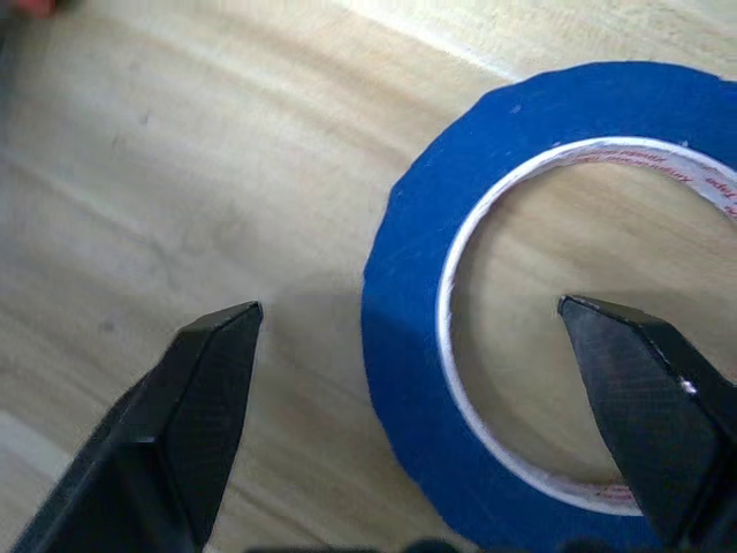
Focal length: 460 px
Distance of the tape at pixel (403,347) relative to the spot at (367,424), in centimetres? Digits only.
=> 2.2
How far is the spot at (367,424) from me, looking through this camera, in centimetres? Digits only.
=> 10.7
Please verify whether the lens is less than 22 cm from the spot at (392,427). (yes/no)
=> yes
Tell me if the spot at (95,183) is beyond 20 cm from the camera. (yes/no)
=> no
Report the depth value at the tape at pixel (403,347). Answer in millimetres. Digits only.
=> 100
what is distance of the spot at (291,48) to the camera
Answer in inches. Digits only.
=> 4.5
